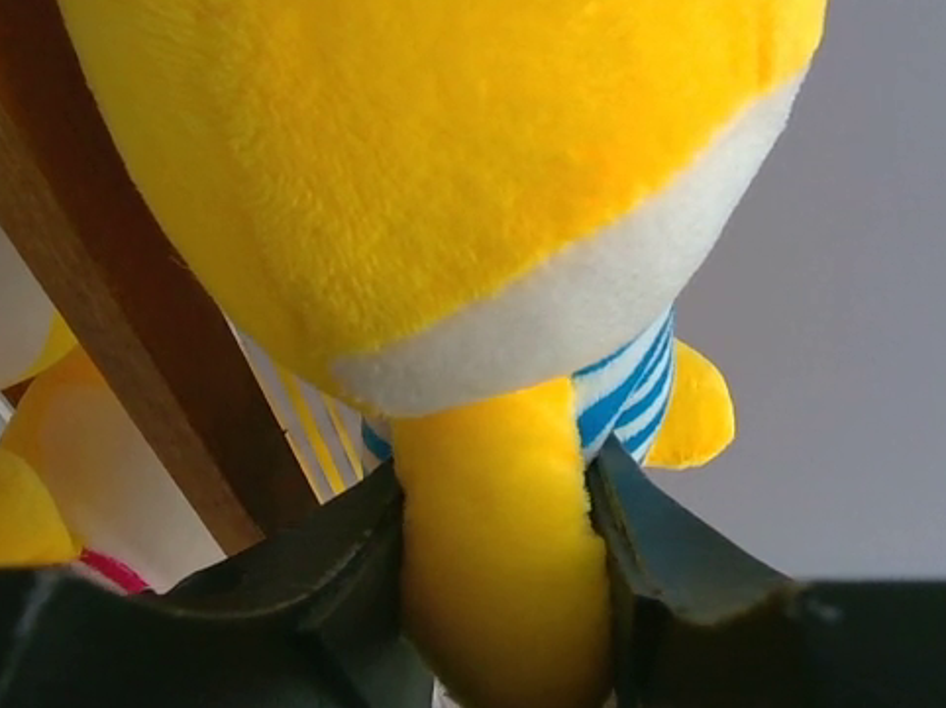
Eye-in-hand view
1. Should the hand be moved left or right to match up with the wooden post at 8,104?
Left.
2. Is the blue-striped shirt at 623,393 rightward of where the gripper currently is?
yes
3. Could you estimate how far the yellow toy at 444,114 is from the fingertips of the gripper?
The fingertips are 8.2 cm from the yellow toy at 444,114.
